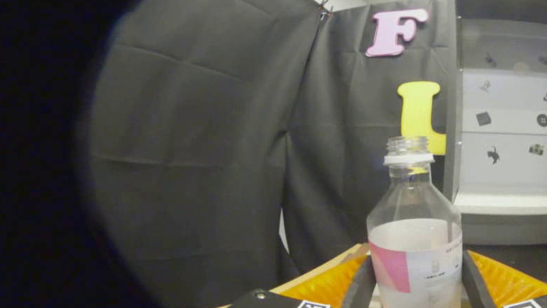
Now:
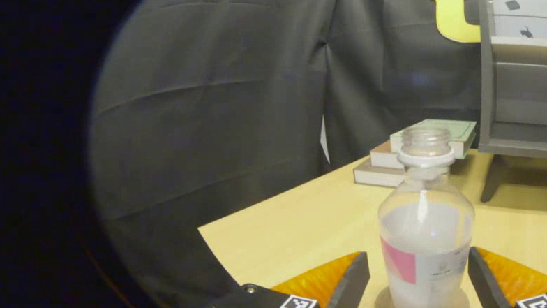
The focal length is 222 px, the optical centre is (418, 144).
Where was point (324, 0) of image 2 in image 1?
[290, 79]
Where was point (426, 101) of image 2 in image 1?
hidden
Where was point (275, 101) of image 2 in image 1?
[234, 192]
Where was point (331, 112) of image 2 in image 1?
[290, 208]
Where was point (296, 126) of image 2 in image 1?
[254, 218]
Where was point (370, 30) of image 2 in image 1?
[333, 124]
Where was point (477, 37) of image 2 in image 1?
[442, 149]
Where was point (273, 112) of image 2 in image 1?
[232, 203]
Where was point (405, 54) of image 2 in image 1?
[366, 157]
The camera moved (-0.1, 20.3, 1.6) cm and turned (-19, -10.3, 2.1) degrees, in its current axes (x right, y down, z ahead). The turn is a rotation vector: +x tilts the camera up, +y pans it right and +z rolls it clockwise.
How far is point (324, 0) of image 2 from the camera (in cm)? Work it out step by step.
Match in image 1: (290, 79)
Lens distortion: too large to triangulate
Estimated depth: about 85.5 cm
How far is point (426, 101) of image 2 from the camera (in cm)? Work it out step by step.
Match in image 1: hidden, so can't triangulate
Estimated depth: about 91.0 cm
